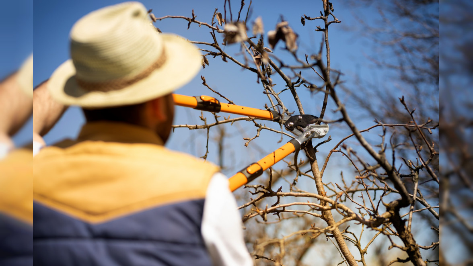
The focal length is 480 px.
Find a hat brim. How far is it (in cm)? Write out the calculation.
Location: (138, 90)
Endpoints: (53, 97), (200, 62)
Size in the image = √((200 − 53)² + (97 − 62)²) = 151 px
Actual size ≈ 29.1 cm
Depth = focal length × actual size / size in the image = 480 × 29.1 / 151 = 92.5 cm
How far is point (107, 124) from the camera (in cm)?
91.1
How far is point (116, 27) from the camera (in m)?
0.882
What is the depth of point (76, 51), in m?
0.886
